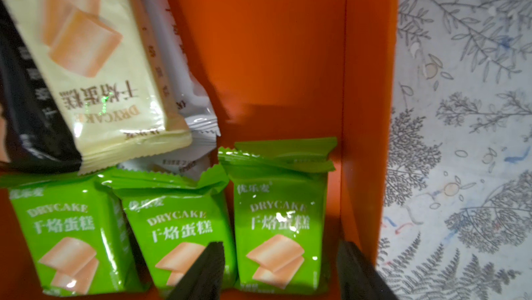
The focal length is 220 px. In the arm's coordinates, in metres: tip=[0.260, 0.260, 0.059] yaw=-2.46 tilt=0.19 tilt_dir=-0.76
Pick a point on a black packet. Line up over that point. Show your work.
Black packet: at (17, 131)
Where the gripper would land: (282, 229)
Error right in the image ≈ -0.114 m
Error up in the image ≈ 0.047 m
Image right, in the arm's axes = (cos(yaw), sin(yaw)) = (cos(-2.46), sin(-2.46)) = (-0.777, -0.630)
Image up, in the arm's axes = (-sin(yaw), cos(yaw)) = (0.630, -0.777)
Move = error right × image right + error up × image up = -0.114 × (-0.777, -0.630) + 0.047 × (0.630, -0.777) = (0.118, 0.035) m
New position = tip + move = (0.260, 0.260) + (0.118, 0.035) = (0.378, 0.295) m
Length of the move = √(0.118² + 0.035²) = 0.123 m
Lined up already (within 0.02 m)? 0.123 ≥ 0.02, so no
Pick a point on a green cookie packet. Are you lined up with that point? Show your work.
Green cookie packet: at (278, 171)
Where the gripper would land: (282, 229)
Error right in the image ≈ -0.003 m
Error up in the image ≈ 0.028 m
Image right, in the arm's axes = (cos(yaw), sin(yaw)) = (cos(-2.46), sin(-2.46)) = (-0.777, -0.630)
Image up, in the arm's axes = (-sin(yaw), cos(yaw)) = (0.630, -0.777)
Move = error right × image right + error up × image up = -0.003 × (-0.777, -0.630) + 0.028 × (0.630, -0.777) = (0.020, -0.020) m
New position = tip + move = (0.260, 0.260) + (0.020, -0.020) = (0.280, 0.240) m
Length of the move = √(0.020² + (-0.020)²) = 0.028 m
Lined up (within 0.02 m)? 0.028 ≥ 0.02, so no
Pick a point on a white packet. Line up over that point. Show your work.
White packet: at (185, 161)
Where the gripper would land: (282, 229)
Error right in the image ≈ -0.049 m
Error up in the image ≈ 0.028 m
Image right, in the arm's axes = (cos(yaw), sin(yaw)) = (cos(-2.46), sin(-2.46)) = (-0.777, -0.630)
Image up, in the arm's axes = (-sin(yaw), cos(yaw)) = (0.630, -0.777)
Move = error right × image right + error up × image up = -0.049 × (-0.777, -0.630) + 0.028 × (0.630, -0.777) = (0.056, 0.009) m
New position = tip + move = (0.260, 0.260) + (0.056, 0.009) = (0.316, 0.269) m
Length of the move = √(0.056² + 0.009²) = 0.057 m
Lined up already (within 0.02 m)? 0.057 ≥ 0.02, so no
